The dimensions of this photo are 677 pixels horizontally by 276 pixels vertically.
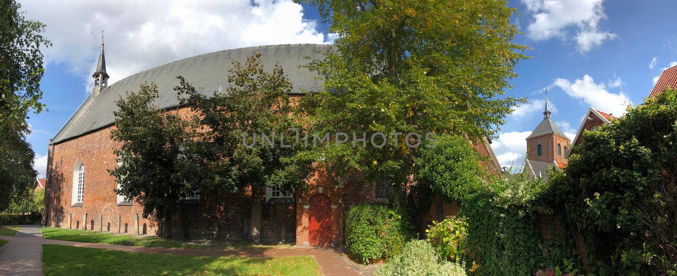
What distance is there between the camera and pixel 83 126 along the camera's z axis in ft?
102

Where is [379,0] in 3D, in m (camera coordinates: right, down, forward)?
(1.49, -5.01, 14.66)

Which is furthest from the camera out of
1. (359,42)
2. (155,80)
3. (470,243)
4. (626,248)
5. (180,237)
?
(155,80)

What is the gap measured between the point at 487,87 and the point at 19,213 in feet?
162

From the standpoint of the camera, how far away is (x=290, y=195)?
1989cm

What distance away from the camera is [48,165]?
35625 millimetres

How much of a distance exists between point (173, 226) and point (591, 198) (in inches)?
829

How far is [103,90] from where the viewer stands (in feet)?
125

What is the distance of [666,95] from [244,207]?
1784 centimetres

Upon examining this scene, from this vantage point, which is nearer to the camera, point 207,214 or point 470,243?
point 470,243

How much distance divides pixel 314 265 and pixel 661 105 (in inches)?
397

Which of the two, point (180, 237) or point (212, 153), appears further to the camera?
point (180, 237)

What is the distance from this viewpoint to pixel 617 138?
5566 mm

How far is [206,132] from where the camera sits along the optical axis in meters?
17.1

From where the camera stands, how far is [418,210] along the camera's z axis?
1480cm

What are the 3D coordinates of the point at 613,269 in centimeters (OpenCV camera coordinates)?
(394, 188, 575)

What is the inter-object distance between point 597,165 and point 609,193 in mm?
491

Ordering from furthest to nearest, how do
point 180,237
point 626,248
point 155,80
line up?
point 155,80 → point 180,237 → point 626,248

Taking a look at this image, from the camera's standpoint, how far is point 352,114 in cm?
1337

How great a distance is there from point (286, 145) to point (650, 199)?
12720 millimetres

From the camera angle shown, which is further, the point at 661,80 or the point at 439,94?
the point at 661,80

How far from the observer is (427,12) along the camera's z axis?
13.2 meters

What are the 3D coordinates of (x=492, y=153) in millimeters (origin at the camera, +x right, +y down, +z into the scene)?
(11605, 1181, 30359)
